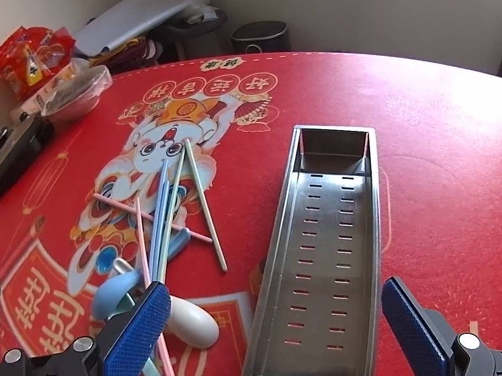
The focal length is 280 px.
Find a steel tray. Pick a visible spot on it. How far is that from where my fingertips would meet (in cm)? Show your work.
Where the fingertips would meet: at (275, 288), depth ~ 12.9 cm
Steel tray: at (374, 254), depth ~ 22.6 cm
Forward = object depth - fingertip depth = 22.6 - 12.9 = 9.7 cm
Right of the fingertips ~ 8.5 cm
Down from the fingertips ~ 0.1 cm
Straight-line distance = sqrt(forward**2 + right**2 + down**2) = sqrt(9.7**2 + 8.5**2 + 0.1**2) = 12.9 cm
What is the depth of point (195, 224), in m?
0.32
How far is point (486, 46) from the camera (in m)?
0.86
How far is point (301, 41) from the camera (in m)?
1.13
